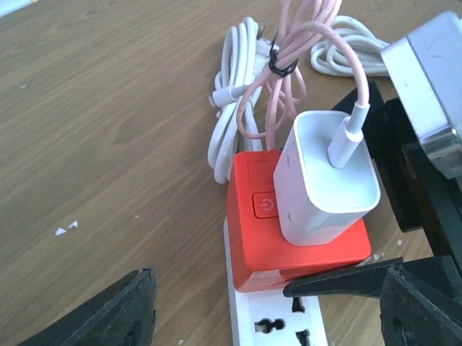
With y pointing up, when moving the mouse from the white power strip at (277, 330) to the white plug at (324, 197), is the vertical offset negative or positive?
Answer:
positive
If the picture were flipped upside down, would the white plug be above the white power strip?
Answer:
no
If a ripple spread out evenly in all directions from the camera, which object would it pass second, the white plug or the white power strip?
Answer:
the white power strip
